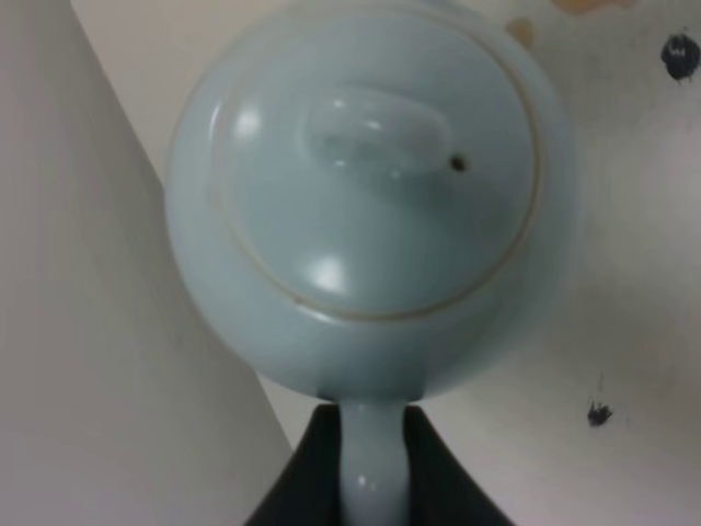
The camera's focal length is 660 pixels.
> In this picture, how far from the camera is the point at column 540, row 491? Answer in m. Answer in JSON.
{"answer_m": 0.253}
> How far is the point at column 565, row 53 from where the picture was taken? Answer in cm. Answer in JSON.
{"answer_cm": 18.3}
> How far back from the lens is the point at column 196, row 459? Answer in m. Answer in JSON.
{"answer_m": 0.400}
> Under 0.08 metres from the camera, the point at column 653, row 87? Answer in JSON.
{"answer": false}
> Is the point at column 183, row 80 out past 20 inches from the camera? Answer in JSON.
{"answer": false}
